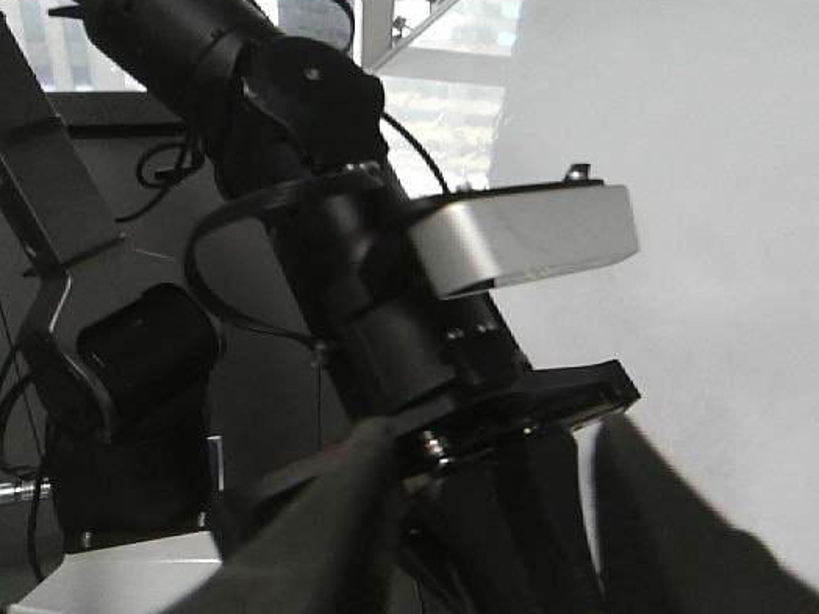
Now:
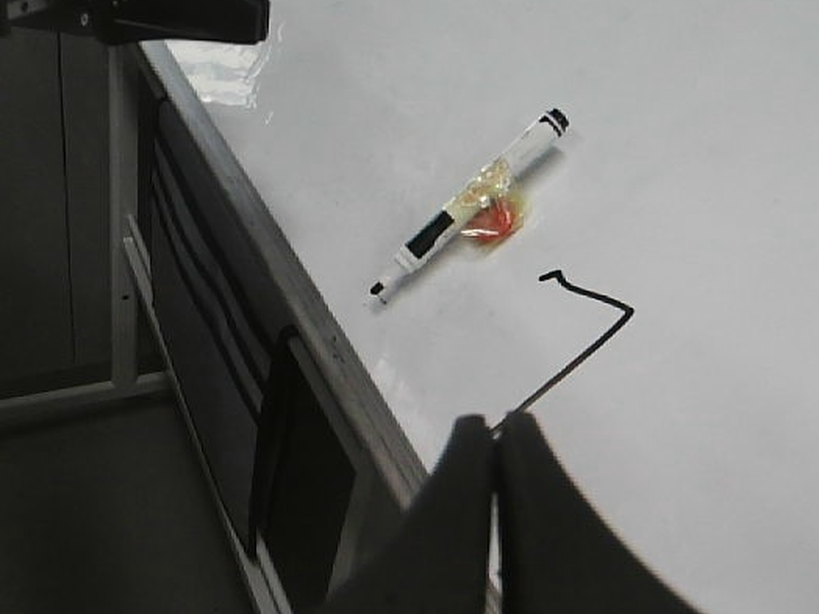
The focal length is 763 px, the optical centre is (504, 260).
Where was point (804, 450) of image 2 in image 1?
out of view
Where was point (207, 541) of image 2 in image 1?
out of view
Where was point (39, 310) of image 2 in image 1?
[293, 426]
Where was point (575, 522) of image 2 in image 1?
on the gripper
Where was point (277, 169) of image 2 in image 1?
hidden
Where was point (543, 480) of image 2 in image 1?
on the gripper
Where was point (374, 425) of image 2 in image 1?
out of view
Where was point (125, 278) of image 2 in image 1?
hidden
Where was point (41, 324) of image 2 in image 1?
[294, 438]
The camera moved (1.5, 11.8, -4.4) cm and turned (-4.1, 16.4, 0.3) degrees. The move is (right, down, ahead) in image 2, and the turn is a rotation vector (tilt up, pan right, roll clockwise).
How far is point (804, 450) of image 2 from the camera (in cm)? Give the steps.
Match in image 1: out of view, so can't triangulate
Estimated depth ≈ 30.3 cm
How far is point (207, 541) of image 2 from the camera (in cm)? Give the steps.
Match in image 1: out of view, so can't triangulate
Estimated depth ≈ 119.9 cm
